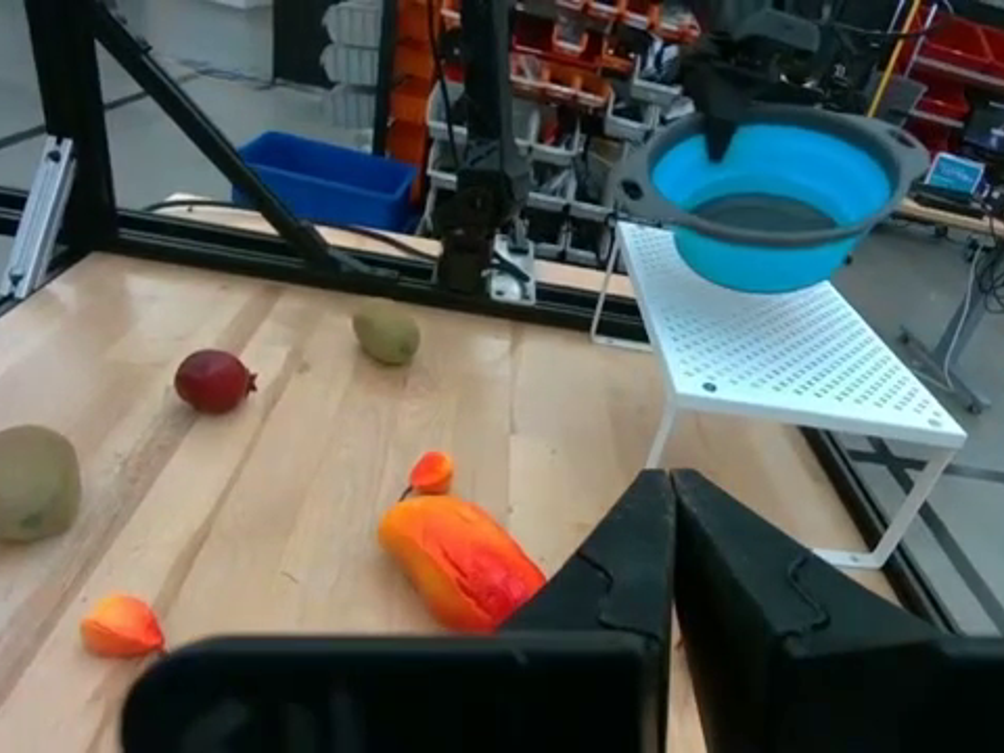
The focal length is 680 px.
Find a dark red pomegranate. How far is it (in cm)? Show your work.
Position in the image: (212, 383)
Opposite edges: (188, 357), (236, 404)
Size in the image = sqrt((236 - 188)^2 + (404 - 357)^2) = 67 px
True size ≈ 4.7 cm
Depth = focal length * true size / size in the image = 680 * 4.7 / 67 = 47.7 cm
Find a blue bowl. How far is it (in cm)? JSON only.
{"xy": [770, 210], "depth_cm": 57.6}
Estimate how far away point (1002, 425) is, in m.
2.804
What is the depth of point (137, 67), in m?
0.583
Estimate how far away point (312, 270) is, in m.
0.696
